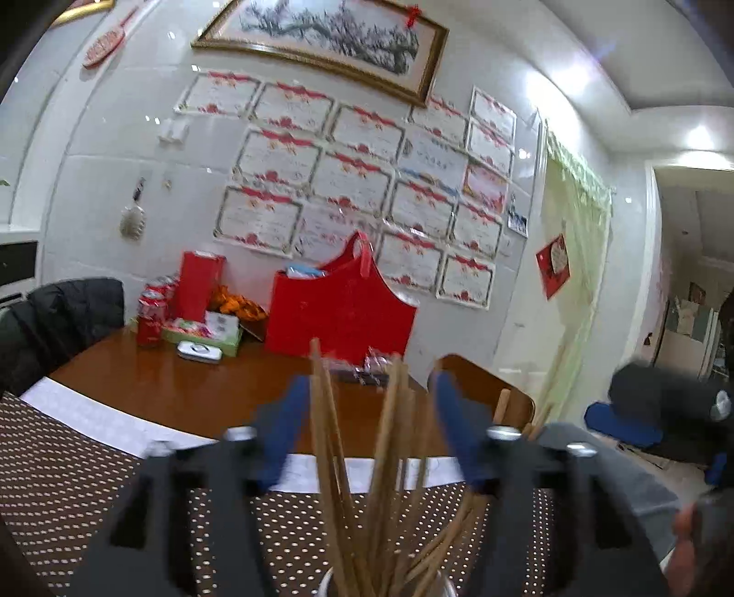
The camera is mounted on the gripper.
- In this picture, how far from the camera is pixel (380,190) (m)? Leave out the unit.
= 0.911
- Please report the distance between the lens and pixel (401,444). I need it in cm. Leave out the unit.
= 14.6
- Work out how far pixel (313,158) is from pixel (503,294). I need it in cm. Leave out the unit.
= 96.6
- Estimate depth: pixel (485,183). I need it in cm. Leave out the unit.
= 103.3
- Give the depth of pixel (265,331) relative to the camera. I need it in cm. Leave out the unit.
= 74.7
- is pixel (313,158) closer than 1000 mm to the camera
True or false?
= true
